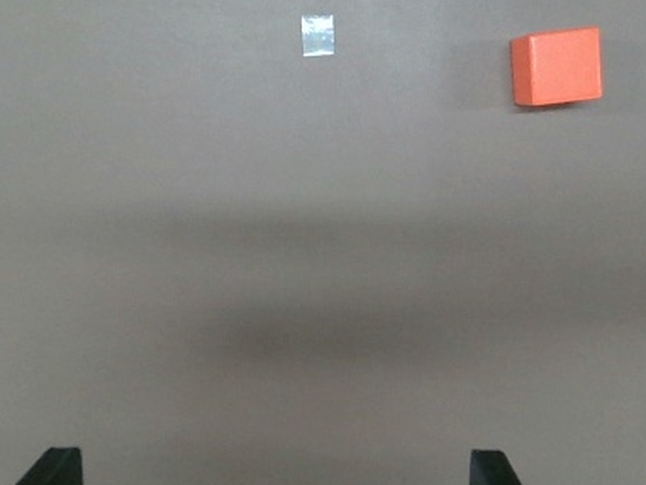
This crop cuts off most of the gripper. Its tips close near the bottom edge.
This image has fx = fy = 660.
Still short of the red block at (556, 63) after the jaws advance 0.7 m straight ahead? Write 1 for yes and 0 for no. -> 0
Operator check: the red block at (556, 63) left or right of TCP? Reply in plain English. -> For the red block at (556, 63), it's right.
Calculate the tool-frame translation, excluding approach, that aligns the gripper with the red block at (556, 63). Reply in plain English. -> Move the gripper 0.175 m to the right and 0.142 m up.
